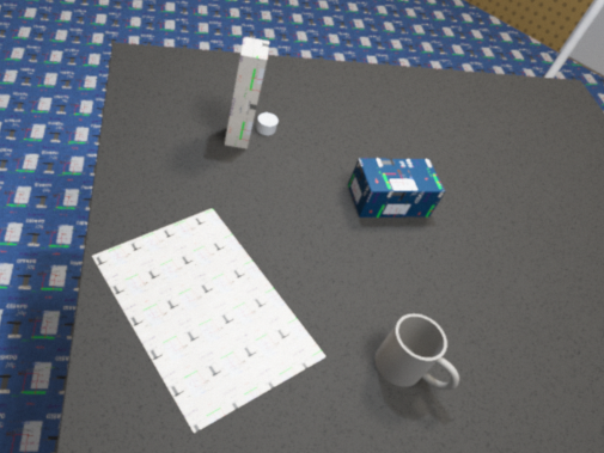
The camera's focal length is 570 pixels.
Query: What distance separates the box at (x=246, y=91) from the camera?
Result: 92.5 centimetres
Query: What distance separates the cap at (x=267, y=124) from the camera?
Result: 104.0 centimetres
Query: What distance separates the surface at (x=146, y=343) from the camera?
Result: 73.5 centimetres
